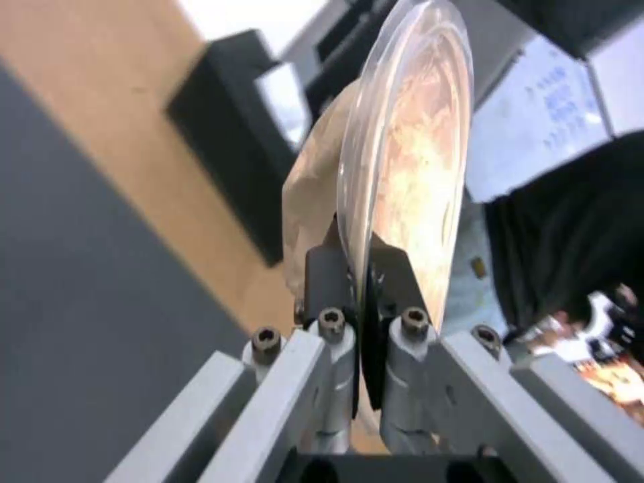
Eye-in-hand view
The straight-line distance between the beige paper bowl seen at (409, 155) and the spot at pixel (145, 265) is 25.7 cm.
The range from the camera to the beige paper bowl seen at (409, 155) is 17.7 cm.
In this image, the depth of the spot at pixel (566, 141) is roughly 221.2 cm.
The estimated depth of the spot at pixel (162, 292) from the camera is 31.2 cm.
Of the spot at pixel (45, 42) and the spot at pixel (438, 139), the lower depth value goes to the spot at pixel (438, 139).
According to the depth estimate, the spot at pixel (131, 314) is 28.2 cm from the camera.
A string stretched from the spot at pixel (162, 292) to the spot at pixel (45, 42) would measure 21.1 cm.
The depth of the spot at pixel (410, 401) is 9.6 cm.
